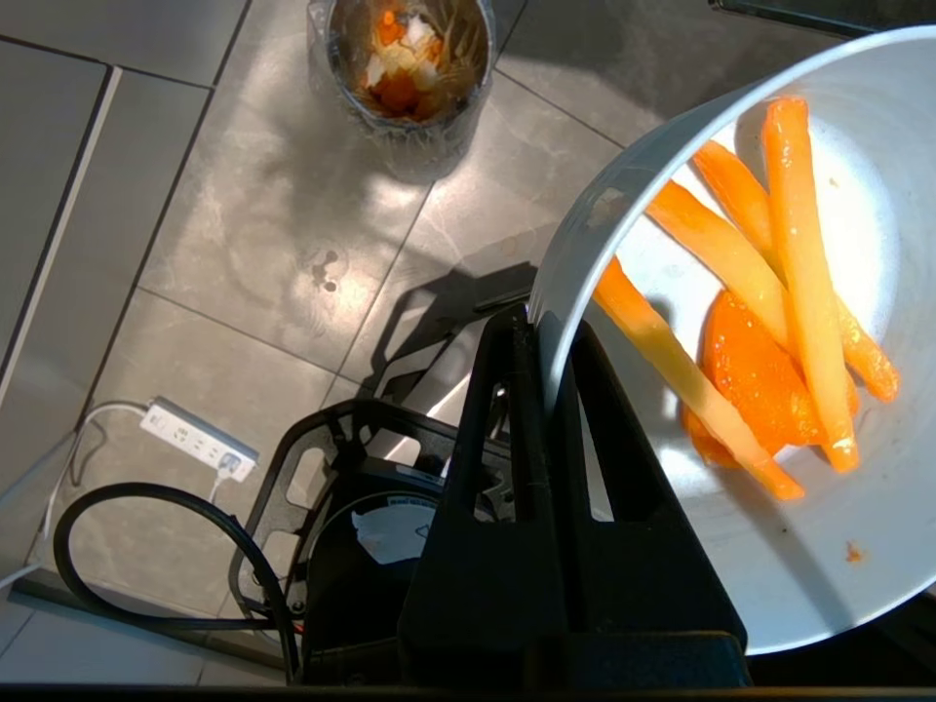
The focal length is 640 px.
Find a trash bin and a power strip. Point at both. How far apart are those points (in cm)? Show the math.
Trash bin: pixel (409, 67), depth: about 90.2 cm
Power strip: pixel (200, 443), depth: about 115.9 cm
Gap across the image: about 70.3 cm
Depth gap = 115.9 - 90.2 = 25.7 cm
Distance = sqrt(gap across the image^2 + depth gap^2) = sqrt(70.3^2 + 25.7^2) = 74.9 cm
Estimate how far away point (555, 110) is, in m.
1.074
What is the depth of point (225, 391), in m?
1.165
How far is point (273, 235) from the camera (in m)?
1.082
